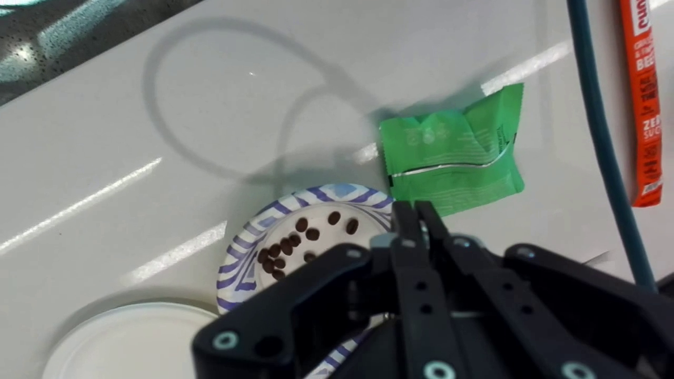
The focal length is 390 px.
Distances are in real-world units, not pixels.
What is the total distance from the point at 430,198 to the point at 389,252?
16.0 cm

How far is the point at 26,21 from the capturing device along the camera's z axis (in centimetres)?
90.2

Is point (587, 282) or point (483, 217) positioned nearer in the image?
point (587, 282)

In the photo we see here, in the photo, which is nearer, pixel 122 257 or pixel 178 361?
pixel 178 361

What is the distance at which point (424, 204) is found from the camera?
16.5cm

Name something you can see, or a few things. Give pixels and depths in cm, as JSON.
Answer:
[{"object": "bowl", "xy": [236, 278], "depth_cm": 25.1}, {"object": "green packet", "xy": [453, 158], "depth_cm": 26.1}]

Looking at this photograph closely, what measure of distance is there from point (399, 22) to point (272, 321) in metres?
0.21

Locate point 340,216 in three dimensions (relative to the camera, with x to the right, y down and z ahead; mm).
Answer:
(1, 18, 279)

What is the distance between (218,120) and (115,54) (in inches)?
2.63

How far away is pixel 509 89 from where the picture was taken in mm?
247

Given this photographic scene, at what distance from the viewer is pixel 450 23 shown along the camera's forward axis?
0.25 m

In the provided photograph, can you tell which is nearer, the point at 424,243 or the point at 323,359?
the point at 323,359

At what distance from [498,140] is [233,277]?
0.635 ft

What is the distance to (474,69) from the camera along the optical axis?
263 mm

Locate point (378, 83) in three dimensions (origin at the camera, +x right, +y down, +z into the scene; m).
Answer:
(0.026, -0.071, 0.255)

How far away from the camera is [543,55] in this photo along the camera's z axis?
26.8 centimetres

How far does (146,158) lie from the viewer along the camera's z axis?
24.5 cm

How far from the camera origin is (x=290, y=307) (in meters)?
0.10
